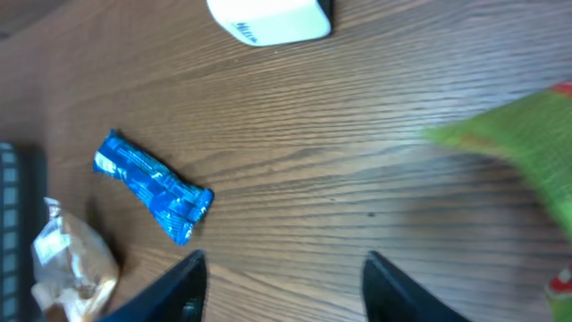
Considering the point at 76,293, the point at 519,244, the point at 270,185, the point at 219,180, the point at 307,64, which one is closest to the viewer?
the point at 519,244

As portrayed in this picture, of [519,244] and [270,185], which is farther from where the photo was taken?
[270,185]

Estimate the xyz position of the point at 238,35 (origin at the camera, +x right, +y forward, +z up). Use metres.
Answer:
(-0.039, 0.252, 0.108)

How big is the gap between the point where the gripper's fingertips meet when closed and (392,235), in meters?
0.147

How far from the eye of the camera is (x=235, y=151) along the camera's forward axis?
29.1 cm

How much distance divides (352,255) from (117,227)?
1.084 ft

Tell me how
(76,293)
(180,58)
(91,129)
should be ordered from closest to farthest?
(180,58) < (76,293) < (91,129)

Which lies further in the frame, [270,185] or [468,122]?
[270,185]

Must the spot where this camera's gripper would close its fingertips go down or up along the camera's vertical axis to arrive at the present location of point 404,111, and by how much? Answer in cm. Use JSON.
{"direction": "up", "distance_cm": 7.0}

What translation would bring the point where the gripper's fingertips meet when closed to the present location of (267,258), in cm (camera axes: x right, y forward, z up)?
(-1.5, 17.7, -5.8)

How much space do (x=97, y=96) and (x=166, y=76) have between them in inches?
6.13

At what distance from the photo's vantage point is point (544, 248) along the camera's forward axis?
17.1 cm

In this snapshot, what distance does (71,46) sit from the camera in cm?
46.2

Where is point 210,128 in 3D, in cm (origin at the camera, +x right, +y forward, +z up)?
(-7.7, 30.8, 3.3)

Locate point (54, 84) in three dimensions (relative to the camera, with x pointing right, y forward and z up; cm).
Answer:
(-39.5, 49.4, 12.9)

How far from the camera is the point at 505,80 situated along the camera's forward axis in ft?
0.590

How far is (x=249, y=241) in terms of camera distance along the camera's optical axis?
0.927 ft

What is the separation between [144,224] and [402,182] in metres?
0.314

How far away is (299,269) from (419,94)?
0.173 m

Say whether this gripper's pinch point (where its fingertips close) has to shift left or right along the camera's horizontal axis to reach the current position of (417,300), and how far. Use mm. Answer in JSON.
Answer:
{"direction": "right", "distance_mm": 29}

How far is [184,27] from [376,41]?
22.0 centimetres

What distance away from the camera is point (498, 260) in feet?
0.599

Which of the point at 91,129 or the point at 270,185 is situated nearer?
the point at 270,185

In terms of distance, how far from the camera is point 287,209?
0.856 feet

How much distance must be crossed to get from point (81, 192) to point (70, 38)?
0.250 m

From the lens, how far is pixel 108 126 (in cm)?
40.8

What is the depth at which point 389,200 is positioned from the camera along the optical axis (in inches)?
8.51
